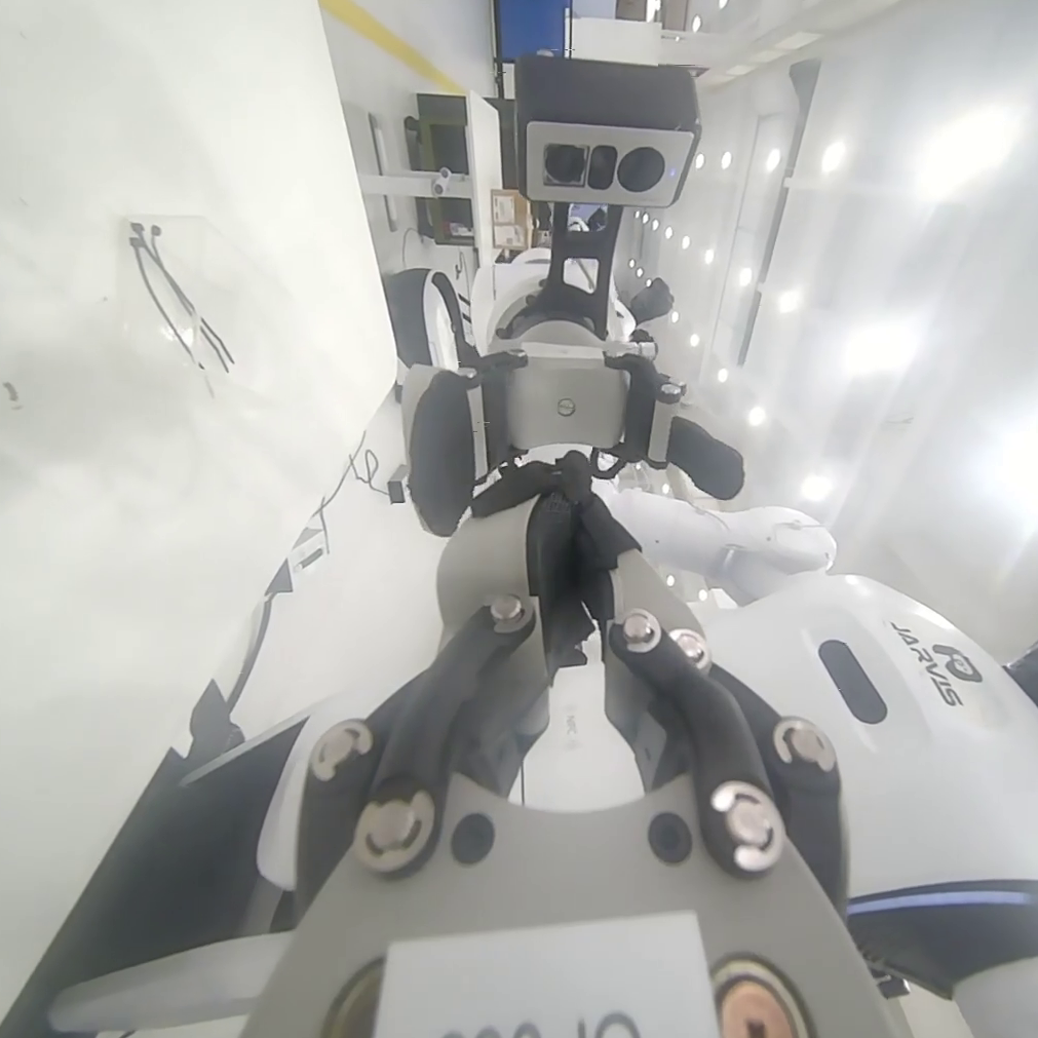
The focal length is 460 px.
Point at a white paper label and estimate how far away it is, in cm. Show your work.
Pixel: (624, 988)
Edges: (383, 985), (709, 985)
Apparent size = 709 - 383 = 326 px
Actual size ≈ 3.4 cm
Distance = focal length · actual size / apparent size = 460 · 3.4 / 326 = 4.8 cm
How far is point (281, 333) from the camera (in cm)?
41.4
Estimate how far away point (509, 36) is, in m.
4.609
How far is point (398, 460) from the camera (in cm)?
263.3
